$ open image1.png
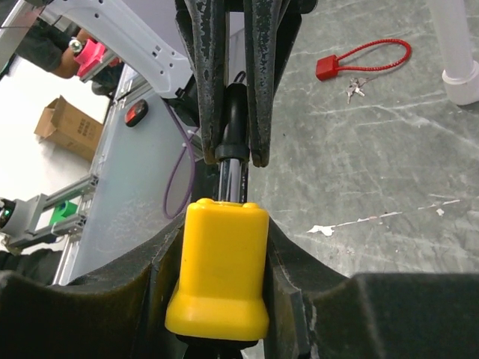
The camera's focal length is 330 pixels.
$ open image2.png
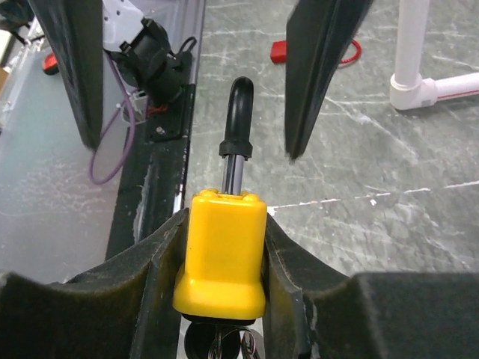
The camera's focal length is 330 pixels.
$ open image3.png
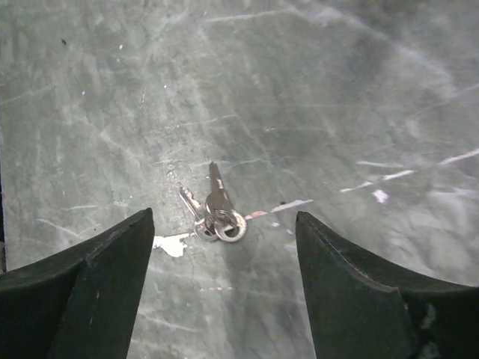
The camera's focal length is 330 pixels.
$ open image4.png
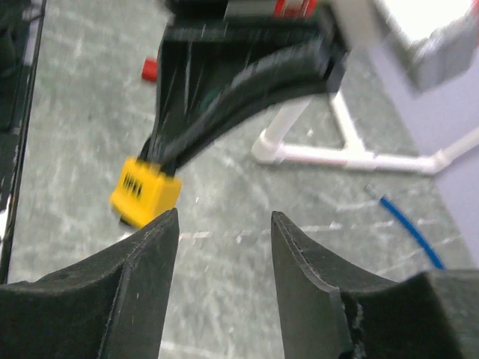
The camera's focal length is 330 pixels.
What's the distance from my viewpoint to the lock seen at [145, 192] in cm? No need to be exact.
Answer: 21
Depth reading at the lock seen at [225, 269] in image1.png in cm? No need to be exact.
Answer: 9
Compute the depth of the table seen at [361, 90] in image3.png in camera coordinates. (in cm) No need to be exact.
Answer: 19
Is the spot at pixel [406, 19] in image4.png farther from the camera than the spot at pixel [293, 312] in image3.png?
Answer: no
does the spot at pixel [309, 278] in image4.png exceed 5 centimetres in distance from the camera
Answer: yes
